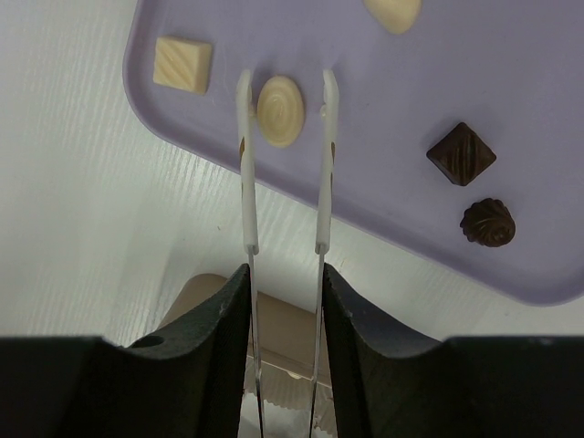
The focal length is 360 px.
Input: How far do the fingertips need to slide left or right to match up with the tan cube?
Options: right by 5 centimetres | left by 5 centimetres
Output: left by 5 centimetres
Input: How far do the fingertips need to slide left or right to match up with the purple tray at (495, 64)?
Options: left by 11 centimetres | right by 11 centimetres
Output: right by 11 centimetres
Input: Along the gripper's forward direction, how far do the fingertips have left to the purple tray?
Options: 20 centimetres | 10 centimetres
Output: 10 centimetres
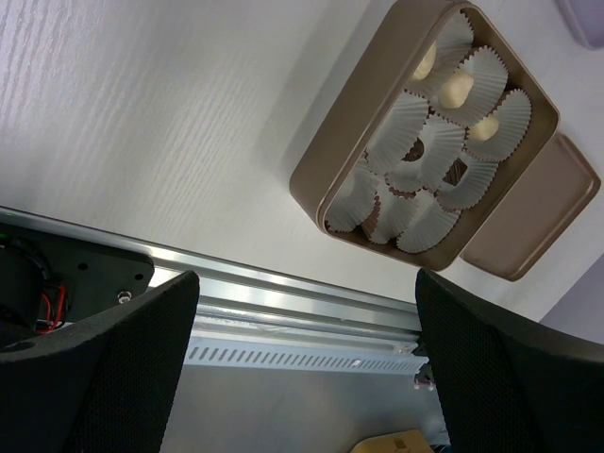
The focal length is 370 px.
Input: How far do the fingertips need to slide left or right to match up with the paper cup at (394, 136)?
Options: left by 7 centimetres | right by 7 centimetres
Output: right by 7 centimetres
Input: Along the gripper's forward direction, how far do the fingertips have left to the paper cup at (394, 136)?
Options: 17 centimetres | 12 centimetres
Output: 17 centimetres
